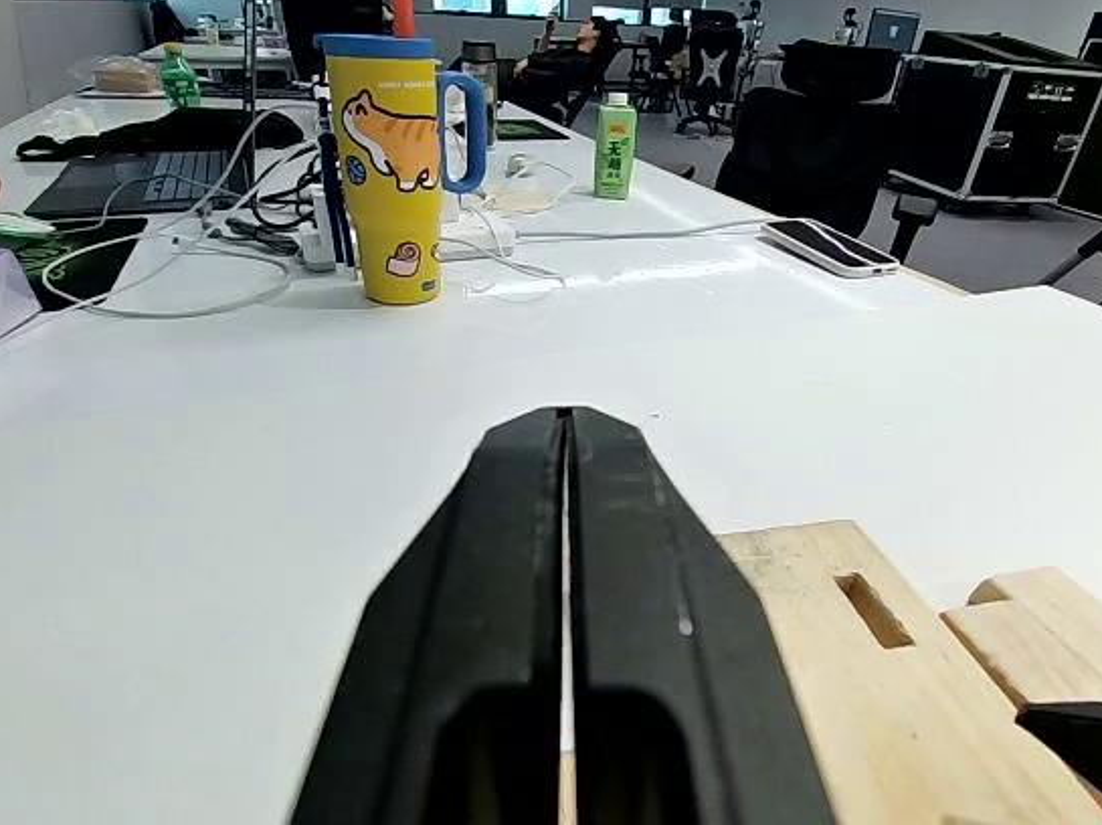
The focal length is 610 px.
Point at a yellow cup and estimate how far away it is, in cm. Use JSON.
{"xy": [385, 81], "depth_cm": 45.9}
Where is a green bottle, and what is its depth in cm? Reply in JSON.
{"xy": [617, 118], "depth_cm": 87.1}
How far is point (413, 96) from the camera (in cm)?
47.3
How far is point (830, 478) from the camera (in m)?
0.357
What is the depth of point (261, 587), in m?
0.272
